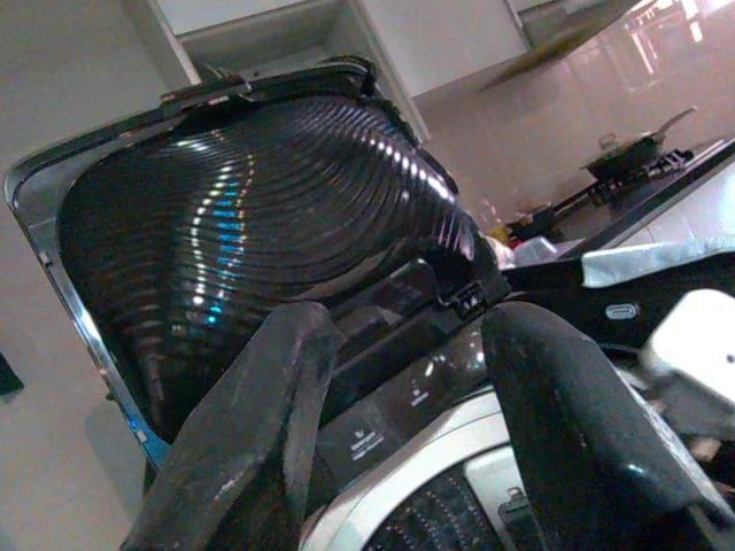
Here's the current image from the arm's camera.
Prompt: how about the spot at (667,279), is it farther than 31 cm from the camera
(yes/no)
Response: Yes.

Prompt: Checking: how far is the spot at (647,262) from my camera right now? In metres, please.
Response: 0.424 m.

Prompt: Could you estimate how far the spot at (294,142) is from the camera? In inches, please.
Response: 20.0 in.

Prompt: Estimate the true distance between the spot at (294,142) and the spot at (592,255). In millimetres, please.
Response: 336 mm.

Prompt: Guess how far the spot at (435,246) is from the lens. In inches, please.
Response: 21.5 in.

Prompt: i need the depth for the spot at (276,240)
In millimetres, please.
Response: 472 mm.

